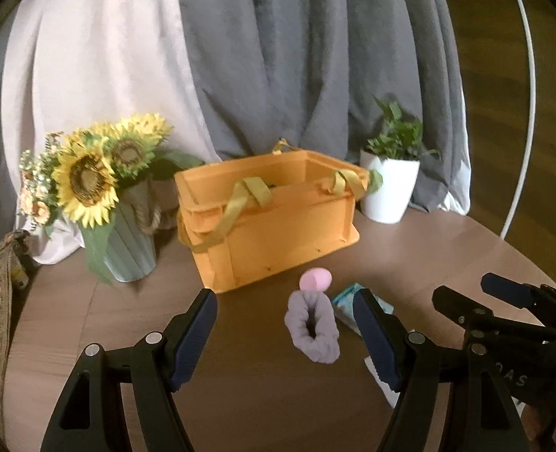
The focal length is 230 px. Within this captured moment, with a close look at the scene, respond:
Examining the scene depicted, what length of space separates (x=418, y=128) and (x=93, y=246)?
57.6 cm

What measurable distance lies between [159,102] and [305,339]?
1.471ft

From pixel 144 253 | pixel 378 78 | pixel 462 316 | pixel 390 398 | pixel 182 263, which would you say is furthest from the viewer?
pixel 378 78

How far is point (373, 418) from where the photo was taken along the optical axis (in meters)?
0.16

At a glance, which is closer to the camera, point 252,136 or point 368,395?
point 368,395

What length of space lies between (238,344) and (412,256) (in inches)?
13.46

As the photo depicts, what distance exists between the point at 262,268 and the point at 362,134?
0.45m

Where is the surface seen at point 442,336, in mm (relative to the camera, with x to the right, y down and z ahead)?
(221, 148, 230)

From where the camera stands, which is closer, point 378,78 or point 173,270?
point 173,270

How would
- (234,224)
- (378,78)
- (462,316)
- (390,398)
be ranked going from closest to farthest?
(462,316) < (390,398) < (234,224) < (378,78)

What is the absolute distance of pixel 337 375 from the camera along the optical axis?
211 millimetres

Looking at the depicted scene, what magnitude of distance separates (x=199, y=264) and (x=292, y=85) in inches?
15.86

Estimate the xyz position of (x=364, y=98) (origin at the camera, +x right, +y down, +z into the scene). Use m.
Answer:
(0.212, -0.320, 0.493)

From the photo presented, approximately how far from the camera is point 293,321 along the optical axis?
229mm

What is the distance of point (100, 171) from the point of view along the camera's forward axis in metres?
0.20

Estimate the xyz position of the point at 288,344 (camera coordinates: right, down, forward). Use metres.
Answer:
(0.012, 0.141, 0.252)

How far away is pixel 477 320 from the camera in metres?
0.08

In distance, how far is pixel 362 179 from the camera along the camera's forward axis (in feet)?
1.18

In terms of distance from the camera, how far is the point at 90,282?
33.2cm

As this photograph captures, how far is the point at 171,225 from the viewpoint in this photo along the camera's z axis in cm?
49.9

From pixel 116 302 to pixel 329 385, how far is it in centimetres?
33.8

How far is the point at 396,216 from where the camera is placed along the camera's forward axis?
489 millimetres

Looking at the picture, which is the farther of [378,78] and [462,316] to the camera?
[378,78]
